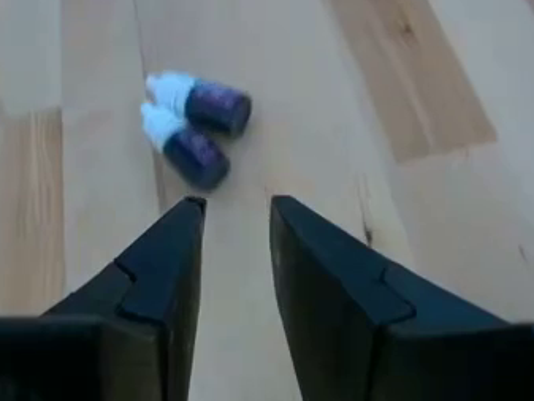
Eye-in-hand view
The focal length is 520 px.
Q: If you covered the half of the photo that doesn't show the bottle located at (186, 146), which half would stay visible, left or right?
A: left
Q: With columns numbered from the right edge, is the column shift that would bring the white cap located at (173, 83) to the centre positive or negative?
A: negative
